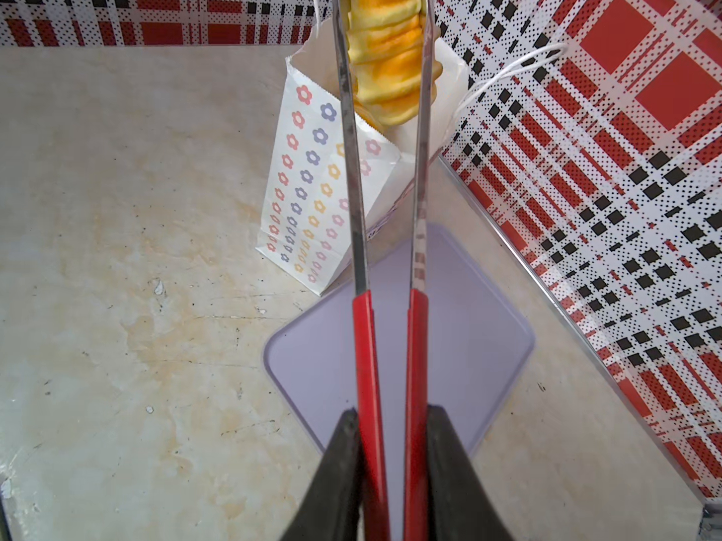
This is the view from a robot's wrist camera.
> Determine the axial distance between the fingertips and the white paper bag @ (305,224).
Roughly 281 mm ahead of the tips.
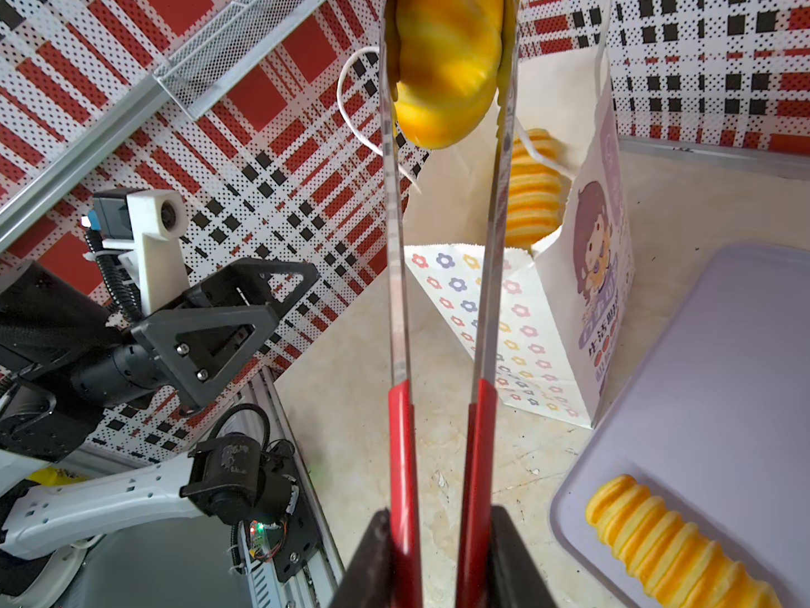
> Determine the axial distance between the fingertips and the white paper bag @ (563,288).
Roughly 178 mm ahead of the tips.
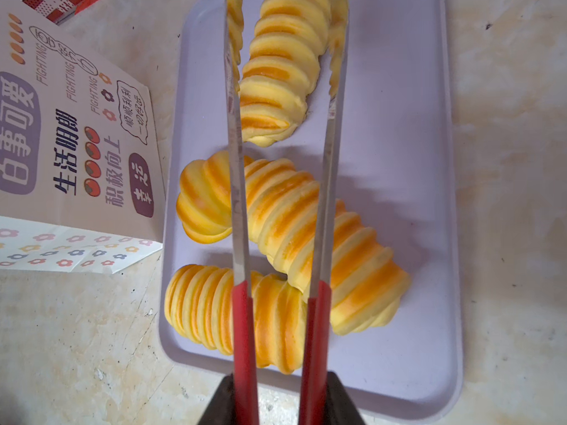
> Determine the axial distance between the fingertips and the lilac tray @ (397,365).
Roughly 68 mm ahead of the tips.
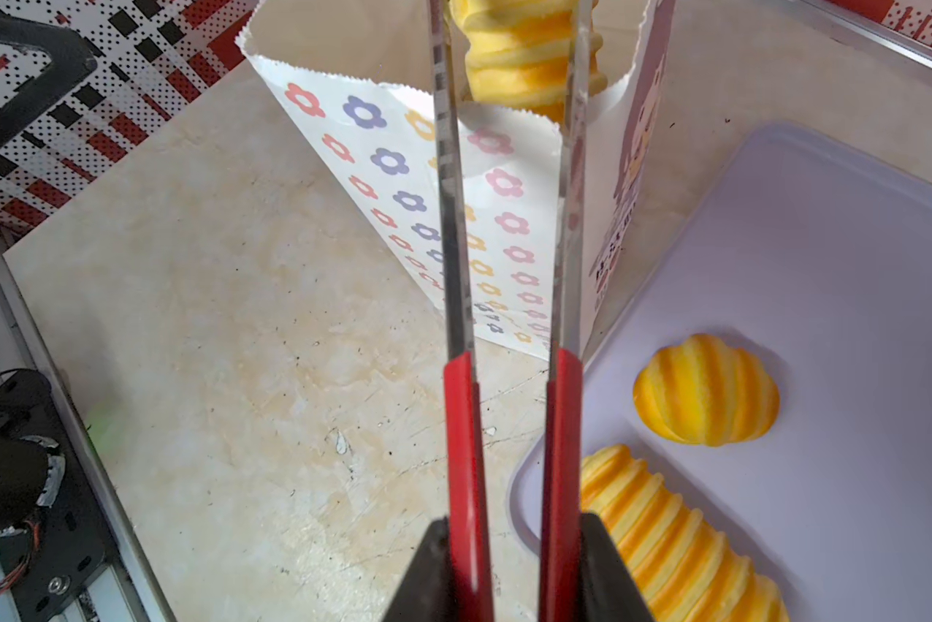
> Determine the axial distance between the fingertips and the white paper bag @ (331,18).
Roughly 159 mm ahead of the tips.
